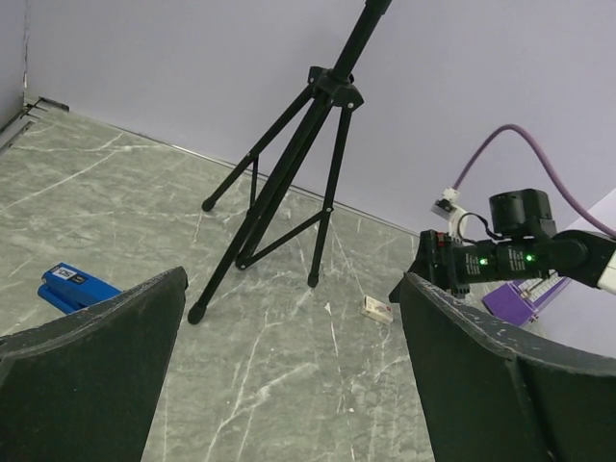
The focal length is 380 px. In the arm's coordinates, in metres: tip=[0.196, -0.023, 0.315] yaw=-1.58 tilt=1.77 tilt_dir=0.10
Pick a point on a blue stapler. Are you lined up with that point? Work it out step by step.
Blue stapler: at (71, 289)
Where the gripper would land if it went straight down: below the picture
Offset right in the picture ≈ -0.134 m
Offset up in the picture ≈ 0.163 m
Picture right, in the arm's axes = (cos(yaw), sin(yaw)) = (cos(-1.58), sin(-1.58)) = (-0.009, -1.000)
Picture up, in the arm's axes = (-sin(yaw), cos(yaw)) = (1.000, -0.009)
Move = offset right × picture right + offset up × picture up = -0.134 × (-0.009, -1.000) + 0.163 × (1.000, -0.009) = (0.164, 0.133) m
New position = tip + move = (0.196, -0.023) + (0.164, 0.133) = (0.360, 0.110) m
Length of the move = √(0.164² + 0.133²) = 0.211 m
Lined up (within 0.02 m)? 0.211 ≥ 0.02, so no
